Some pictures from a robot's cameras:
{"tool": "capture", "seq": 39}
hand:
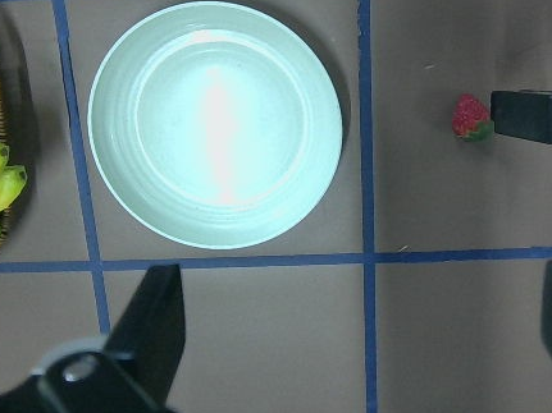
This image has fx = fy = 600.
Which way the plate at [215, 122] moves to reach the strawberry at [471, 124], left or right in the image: right.
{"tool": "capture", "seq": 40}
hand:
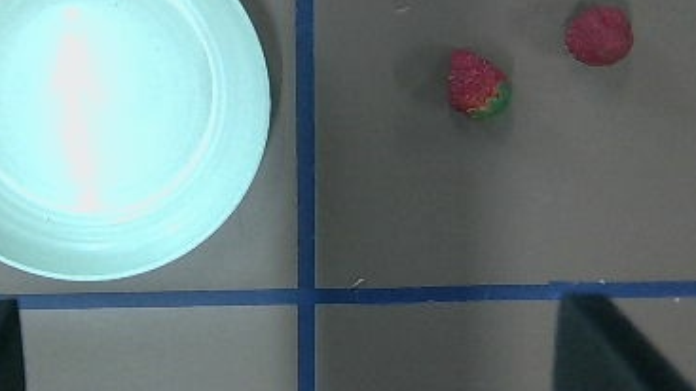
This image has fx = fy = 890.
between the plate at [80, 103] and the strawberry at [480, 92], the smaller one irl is the strawberry.
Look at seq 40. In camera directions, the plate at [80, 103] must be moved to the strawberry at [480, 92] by 0.205 meters to the right, 0.006 meters up and 0.029 meters back.
